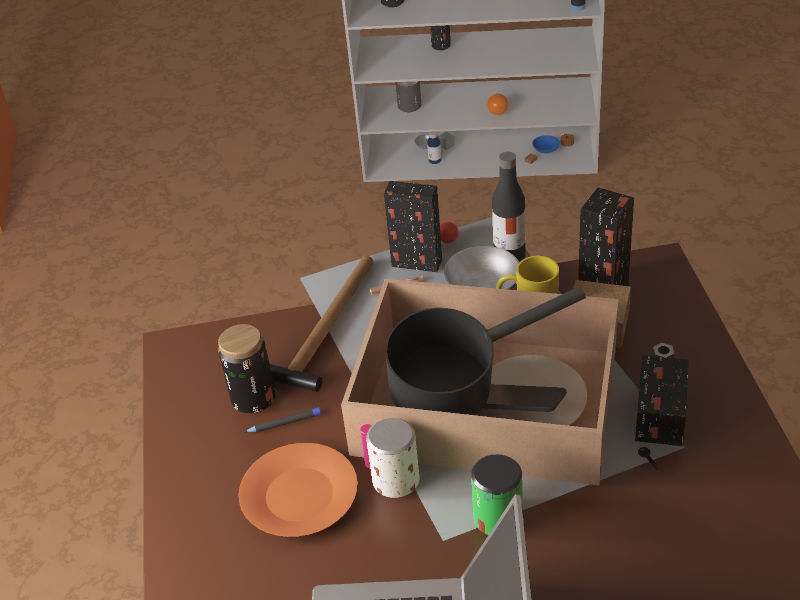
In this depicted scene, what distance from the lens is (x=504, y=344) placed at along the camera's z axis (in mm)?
2066

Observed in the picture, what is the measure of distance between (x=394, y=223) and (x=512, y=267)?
0.23 m

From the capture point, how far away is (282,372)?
2025 mm

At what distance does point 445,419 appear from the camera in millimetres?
1797

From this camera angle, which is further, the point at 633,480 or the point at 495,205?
the point at 495,205

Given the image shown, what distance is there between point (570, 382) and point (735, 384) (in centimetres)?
27.2

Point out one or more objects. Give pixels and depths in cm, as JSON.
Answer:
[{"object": "bottle", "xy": [509, 209], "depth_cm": 213.6}, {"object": "box", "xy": [606, 238], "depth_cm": 202.7}]

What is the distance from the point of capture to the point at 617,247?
2035 mm

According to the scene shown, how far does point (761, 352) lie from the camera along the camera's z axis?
3.29 m

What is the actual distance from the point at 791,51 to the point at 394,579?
3387mm

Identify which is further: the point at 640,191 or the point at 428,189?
the point at 640,191

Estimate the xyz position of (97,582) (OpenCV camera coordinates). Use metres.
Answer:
(-0.740, 0.691, 2.887)

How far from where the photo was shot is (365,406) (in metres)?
1.82

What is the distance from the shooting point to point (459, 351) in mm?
1959

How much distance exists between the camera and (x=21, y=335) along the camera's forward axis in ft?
11.77

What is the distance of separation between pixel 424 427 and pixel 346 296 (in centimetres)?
42.3

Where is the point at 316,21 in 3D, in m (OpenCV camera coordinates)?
(-0.348, -1.160, 4.915)
